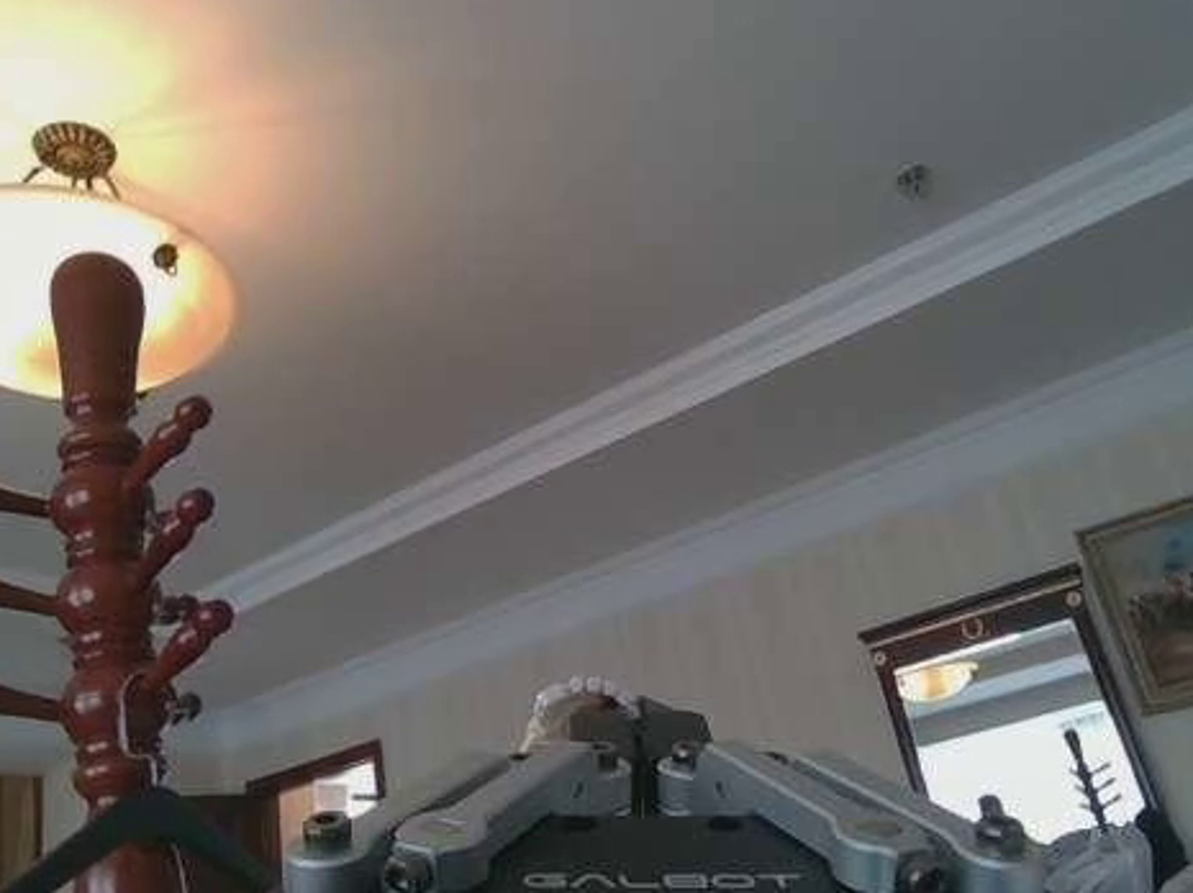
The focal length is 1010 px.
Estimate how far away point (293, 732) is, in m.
5.047
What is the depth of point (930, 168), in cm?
242.6
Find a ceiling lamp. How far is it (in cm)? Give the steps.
Location: (930, 683)
Endpoints: (898, 689), (974, 677)
Size in the image = √((974 - 898)² + (689 - 677)²) = 77 px
Physical size ≈ 24.9 cm
Depth = focal length × physical size / size in the image = 1010 × 24.9 / 77 = 326.6 cm
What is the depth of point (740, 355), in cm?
298.3
